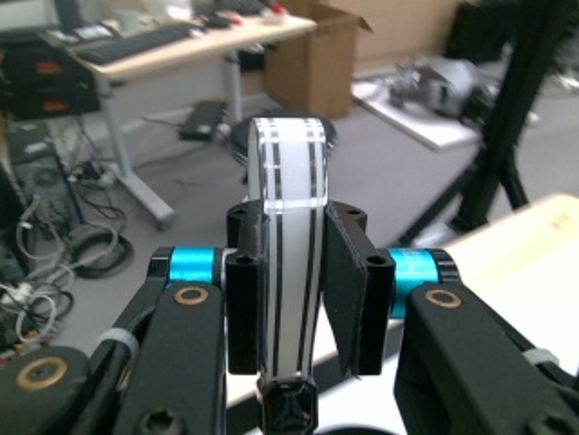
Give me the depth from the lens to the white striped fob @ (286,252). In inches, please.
The camera is 3.6 inches from the white striped fob @ (286,252).
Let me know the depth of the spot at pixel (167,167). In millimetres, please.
Estimated at 1838 millimetres.
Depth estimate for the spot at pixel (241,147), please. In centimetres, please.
Roughly 108.9 centimetres from the viewpoint.
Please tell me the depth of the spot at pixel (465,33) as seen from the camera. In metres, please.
Looks like 2.585 metres.
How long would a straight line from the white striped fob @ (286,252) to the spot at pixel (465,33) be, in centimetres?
roughly 297.2 centimetres
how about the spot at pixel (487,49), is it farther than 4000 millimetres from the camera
no
